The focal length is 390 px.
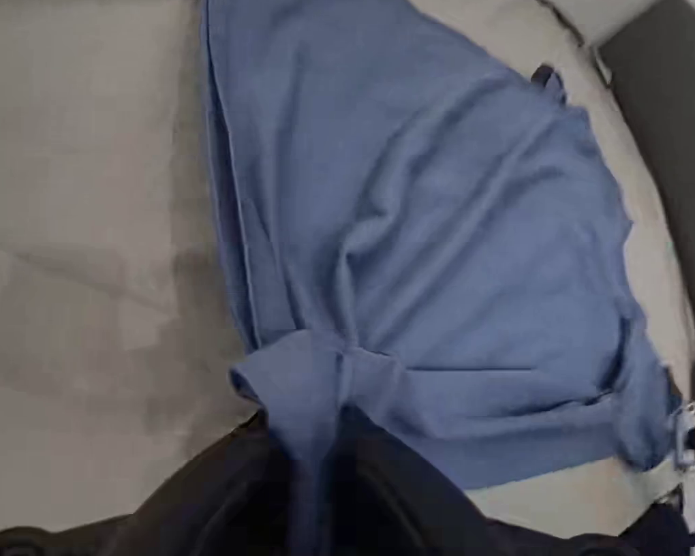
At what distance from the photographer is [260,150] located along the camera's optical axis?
0.188 meters

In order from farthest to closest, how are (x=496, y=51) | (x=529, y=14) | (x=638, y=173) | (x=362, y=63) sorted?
(x=638, y=173)
(x=529, y=14)
(x=496, y=51)
(x=362, y=63)

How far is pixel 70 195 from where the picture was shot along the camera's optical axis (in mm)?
133

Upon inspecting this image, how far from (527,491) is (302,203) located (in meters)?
0.264

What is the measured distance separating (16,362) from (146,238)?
7.6 centimetres

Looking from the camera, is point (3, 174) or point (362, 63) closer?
point (3, 174)

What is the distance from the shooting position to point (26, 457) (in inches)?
3.94

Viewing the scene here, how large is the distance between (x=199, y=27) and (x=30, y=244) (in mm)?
164

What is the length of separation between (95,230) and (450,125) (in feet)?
0.873

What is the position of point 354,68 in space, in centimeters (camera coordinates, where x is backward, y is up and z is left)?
(-24.9, 14.9, -0.7)

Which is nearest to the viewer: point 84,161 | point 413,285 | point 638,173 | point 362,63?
point 84,161

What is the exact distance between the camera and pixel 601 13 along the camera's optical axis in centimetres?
104.7

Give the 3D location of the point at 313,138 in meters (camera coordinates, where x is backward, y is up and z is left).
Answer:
(-0.212, 0.080, 0.019)

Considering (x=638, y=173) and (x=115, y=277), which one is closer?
(x=115, y=277)

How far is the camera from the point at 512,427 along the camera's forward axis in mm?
240

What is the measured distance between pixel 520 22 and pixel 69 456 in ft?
3.131

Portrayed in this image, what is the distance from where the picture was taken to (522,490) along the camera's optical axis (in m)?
0.246

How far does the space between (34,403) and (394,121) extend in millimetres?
262

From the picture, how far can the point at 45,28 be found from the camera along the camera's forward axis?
135mm

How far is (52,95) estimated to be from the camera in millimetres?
134

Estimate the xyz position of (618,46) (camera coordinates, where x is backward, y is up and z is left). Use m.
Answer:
(-1.069, 0.842, -1.065)

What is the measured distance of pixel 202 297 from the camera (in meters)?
0.159
